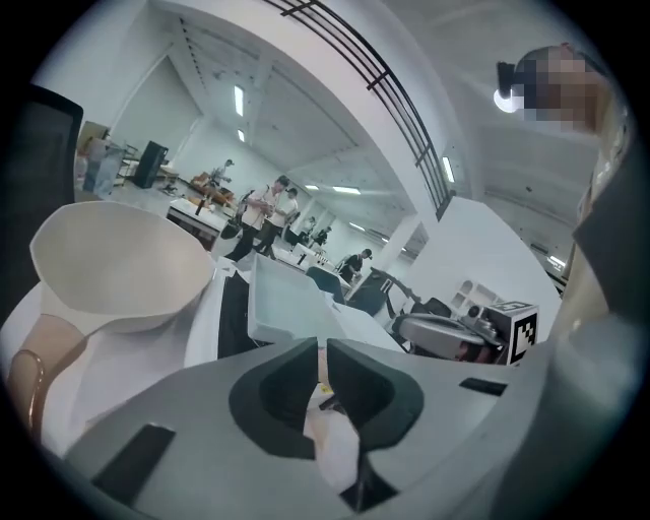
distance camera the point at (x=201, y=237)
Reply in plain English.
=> The picture puts the point at (x=201, y=237) at a depth of 1.52 metres.
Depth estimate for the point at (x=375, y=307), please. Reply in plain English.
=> Along the camera's viewing axis, the point at (x=375, y=307) is 2.03 metres out.
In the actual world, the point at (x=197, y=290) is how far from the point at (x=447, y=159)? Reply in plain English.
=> Going straight from the point at (x=197, y=290) to the point at (x=447, y=159) covers 4.48 metres.
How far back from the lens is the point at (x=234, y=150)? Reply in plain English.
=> The z-distance from the camera to the point at (x=234, y=150) is 4.20 metres.
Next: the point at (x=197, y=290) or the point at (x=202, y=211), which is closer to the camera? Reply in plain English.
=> The point at (x=197, y=290) and the point at (x=202, y=211) differ in depth, and the closer of them is the point at (x=197, y=290).
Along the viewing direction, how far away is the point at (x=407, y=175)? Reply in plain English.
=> The range from the camera to the point at (x=407, y=175) is 2.10 metres.
